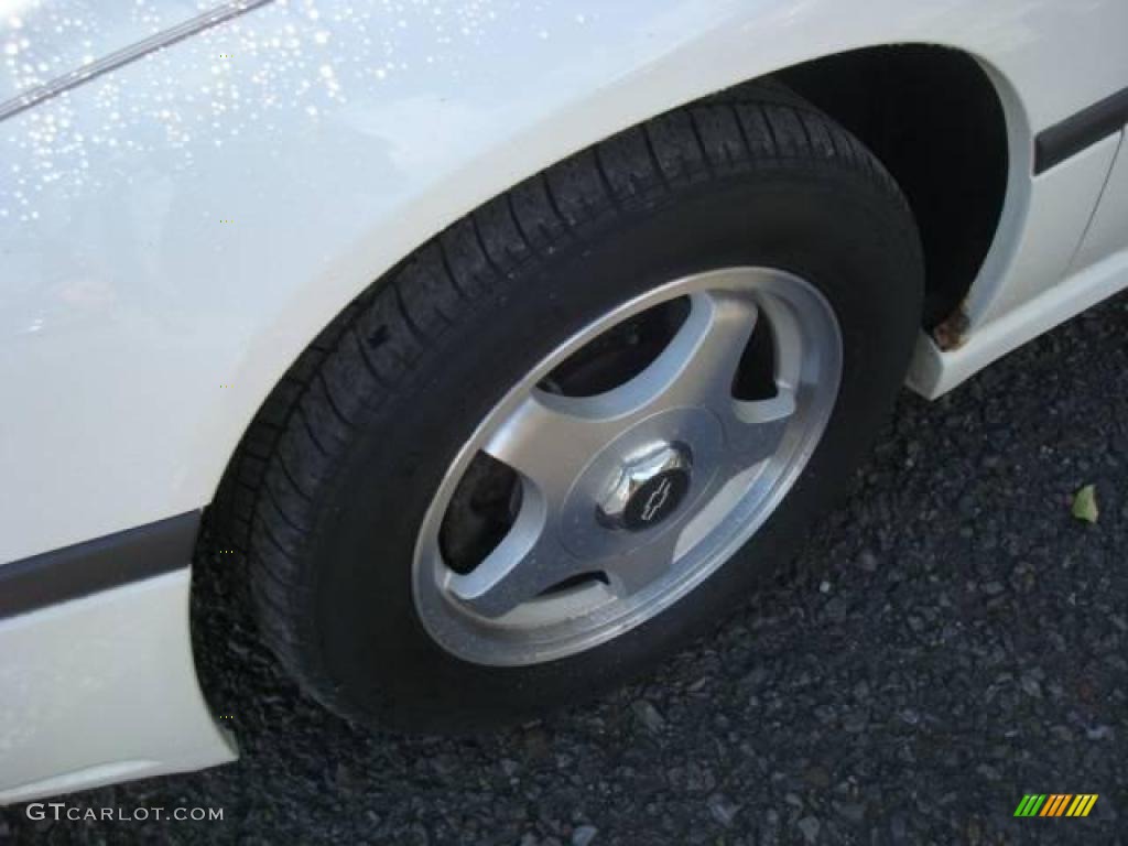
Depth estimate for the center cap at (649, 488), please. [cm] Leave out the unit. 171.9
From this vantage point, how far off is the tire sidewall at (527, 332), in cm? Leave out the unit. 151.7
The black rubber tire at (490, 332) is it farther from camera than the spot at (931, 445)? no
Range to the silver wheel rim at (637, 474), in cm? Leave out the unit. 170.4
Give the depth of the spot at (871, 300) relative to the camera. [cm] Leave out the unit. 169.4
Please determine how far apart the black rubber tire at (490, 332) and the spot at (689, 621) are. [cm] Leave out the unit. 47.8
